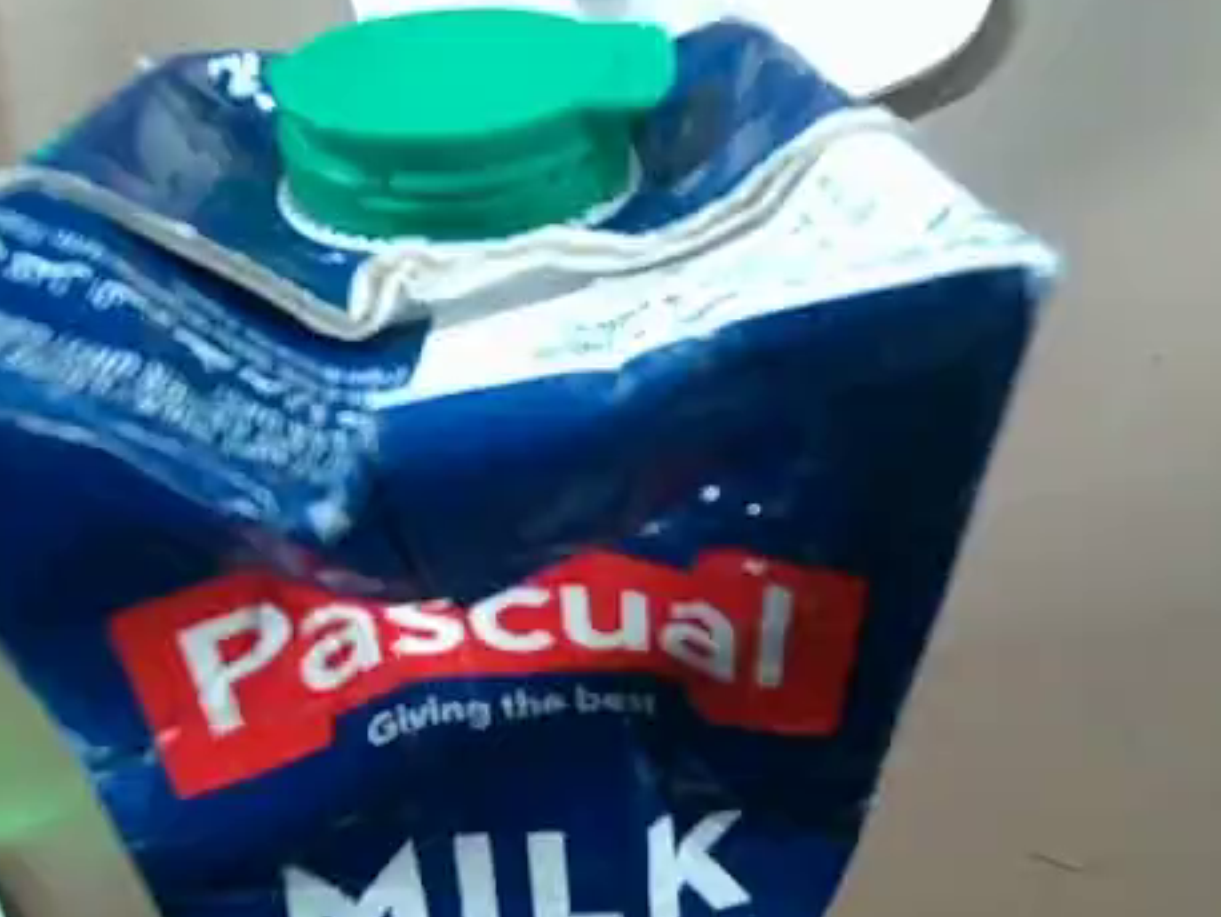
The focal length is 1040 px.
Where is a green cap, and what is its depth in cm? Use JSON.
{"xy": [443, 123], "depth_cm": 7.5}
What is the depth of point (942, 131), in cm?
38.0
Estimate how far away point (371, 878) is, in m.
0.086
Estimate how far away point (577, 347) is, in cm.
6.5
